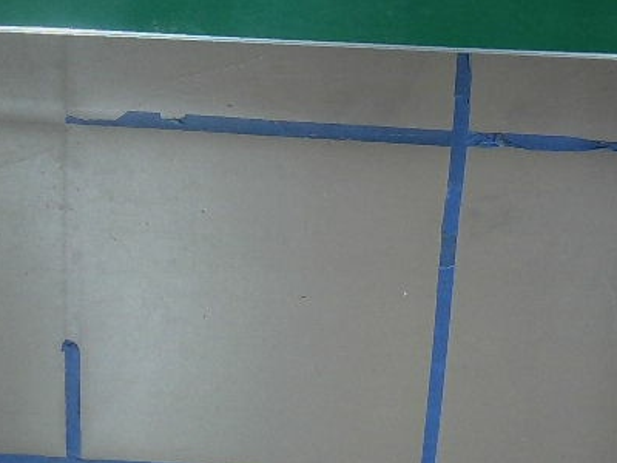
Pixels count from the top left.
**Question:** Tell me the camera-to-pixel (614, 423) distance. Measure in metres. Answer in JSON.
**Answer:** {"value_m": 0.480}

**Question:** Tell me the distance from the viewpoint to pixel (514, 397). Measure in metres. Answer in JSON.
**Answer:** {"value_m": 0.480}

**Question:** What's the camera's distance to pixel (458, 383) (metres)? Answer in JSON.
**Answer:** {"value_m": 0.480}

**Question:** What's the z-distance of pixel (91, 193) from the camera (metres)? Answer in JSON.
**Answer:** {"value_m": 0.469}

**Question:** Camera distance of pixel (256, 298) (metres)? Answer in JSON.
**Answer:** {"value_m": 0.476}

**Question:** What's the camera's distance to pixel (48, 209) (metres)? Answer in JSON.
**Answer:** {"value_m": 0.472}

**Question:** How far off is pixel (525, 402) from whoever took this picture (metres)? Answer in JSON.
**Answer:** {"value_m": 0.480}

